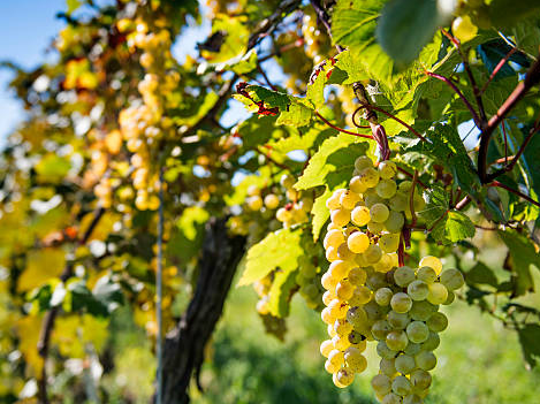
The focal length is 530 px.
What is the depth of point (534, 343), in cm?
68.5
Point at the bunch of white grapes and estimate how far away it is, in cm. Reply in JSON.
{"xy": [382, 295], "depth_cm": 40.2}
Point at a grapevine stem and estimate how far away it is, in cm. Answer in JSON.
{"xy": [525, 198], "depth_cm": 40.1}
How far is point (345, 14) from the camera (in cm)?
35.2
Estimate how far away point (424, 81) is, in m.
0.412
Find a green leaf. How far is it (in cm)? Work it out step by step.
Pixel: (332, 162)
Endpoints: (297, 189), (367, 143)
Apparent size = sqrt((367 - 297)^2 + (189 - 143)^2) = 84 px
Actual size: about 7.2 cm
Distance = focal length * actual size / apparent size = 530 * 7.2 / 84 = 45.4 cm
